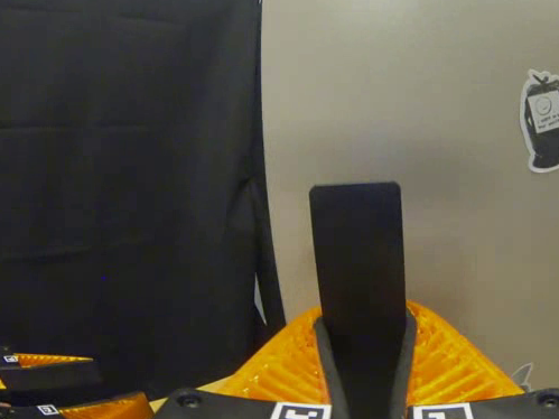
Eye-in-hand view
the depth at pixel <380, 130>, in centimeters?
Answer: 13.9
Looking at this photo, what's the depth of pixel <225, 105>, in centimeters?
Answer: 84.5
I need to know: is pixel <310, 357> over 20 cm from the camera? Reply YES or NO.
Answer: NO
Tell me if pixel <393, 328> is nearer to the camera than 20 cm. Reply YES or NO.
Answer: YES
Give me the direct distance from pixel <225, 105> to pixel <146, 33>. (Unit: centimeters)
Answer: 29.7
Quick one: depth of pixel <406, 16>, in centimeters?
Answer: 12.7
